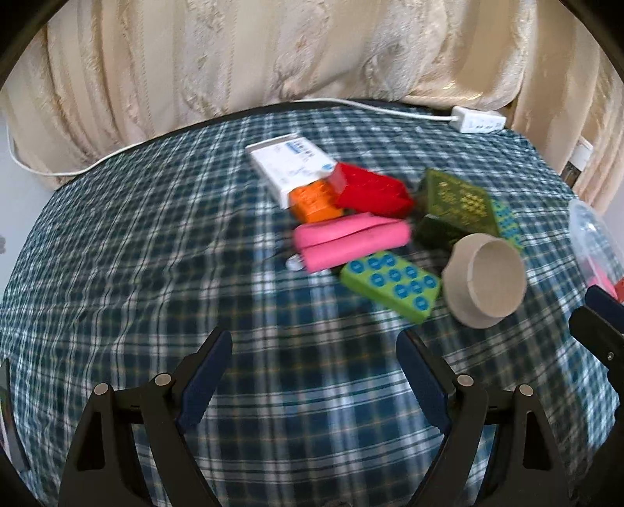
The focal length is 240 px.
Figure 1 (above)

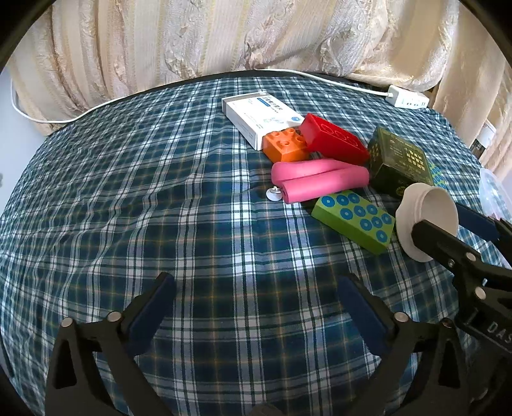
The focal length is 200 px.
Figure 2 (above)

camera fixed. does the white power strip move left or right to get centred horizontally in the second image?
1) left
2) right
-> 1
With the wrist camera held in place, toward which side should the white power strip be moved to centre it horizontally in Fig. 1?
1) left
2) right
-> 1
